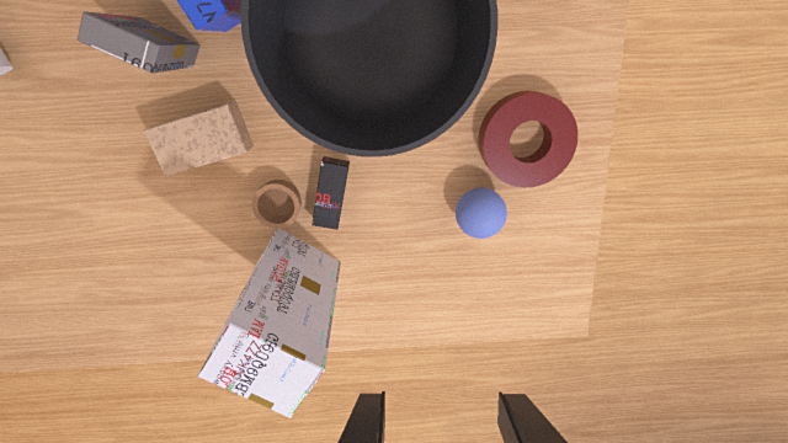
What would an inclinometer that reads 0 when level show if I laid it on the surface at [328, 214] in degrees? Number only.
0
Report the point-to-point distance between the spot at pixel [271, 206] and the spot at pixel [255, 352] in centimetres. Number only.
14
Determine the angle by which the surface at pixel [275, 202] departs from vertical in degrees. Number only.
90
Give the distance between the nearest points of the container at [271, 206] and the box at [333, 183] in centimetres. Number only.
1
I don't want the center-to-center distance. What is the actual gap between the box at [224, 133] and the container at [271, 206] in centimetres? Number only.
3
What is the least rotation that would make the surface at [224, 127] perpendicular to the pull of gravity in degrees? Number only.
0
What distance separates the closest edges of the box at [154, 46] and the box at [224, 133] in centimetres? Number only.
3
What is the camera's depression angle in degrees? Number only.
69
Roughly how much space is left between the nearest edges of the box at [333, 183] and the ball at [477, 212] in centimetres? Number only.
9
